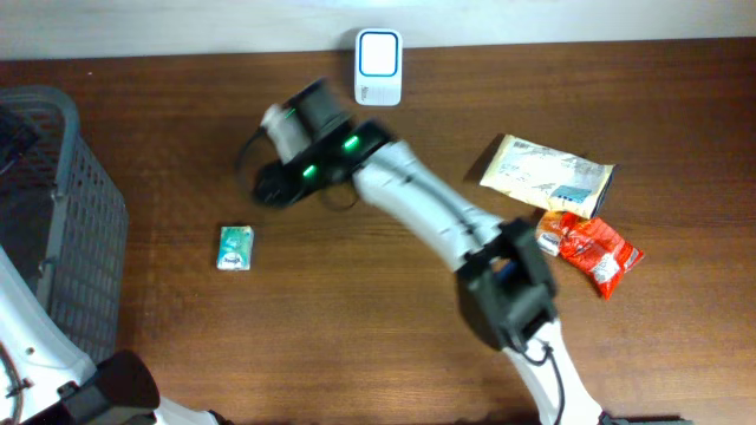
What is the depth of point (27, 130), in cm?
57.6
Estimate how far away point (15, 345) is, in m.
0.388
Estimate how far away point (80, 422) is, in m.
0.396
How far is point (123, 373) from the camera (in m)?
0.453
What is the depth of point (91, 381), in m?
0.396
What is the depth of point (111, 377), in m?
0.426
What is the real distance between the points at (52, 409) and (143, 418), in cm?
7.2
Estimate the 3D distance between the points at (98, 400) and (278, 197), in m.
0.411
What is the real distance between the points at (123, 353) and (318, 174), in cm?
34.9
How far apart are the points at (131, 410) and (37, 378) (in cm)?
7.9
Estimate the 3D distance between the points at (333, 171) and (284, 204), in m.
0.147
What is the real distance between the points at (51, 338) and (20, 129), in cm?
27.9
